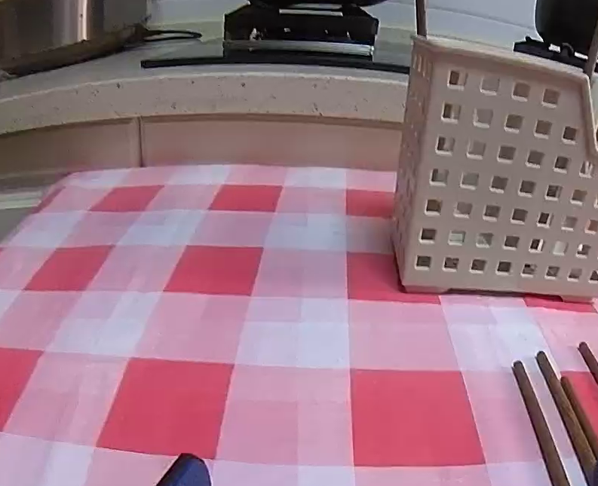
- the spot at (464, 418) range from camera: 7.4 inches
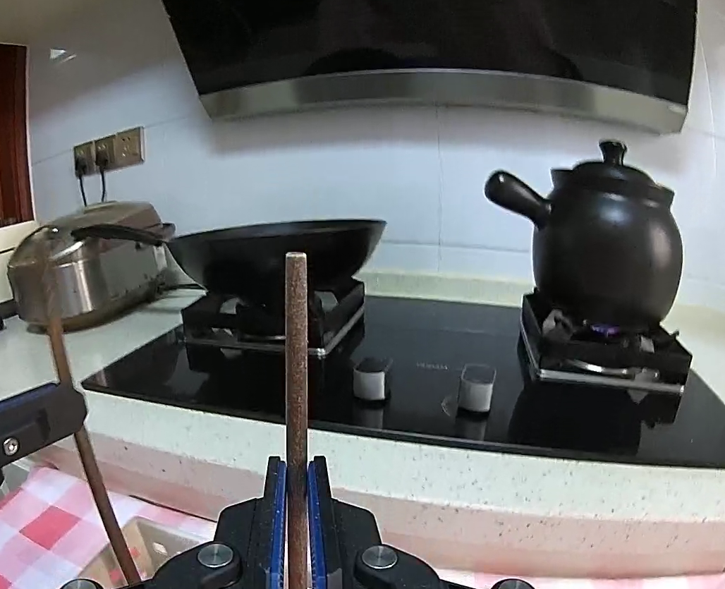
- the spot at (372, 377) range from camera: 15.6 inches
